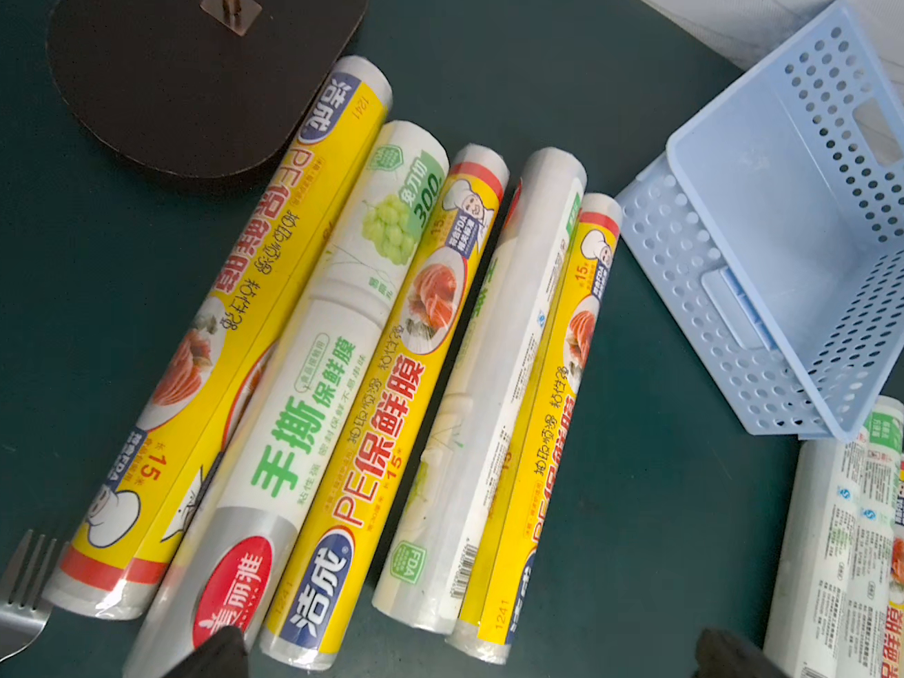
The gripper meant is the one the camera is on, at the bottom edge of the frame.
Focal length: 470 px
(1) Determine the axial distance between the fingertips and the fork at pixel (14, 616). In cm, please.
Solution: 8.3 centimetres
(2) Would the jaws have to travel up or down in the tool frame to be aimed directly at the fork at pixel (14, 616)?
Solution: Down
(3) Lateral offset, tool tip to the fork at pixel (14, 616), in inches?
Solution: Left: 8.3 inches
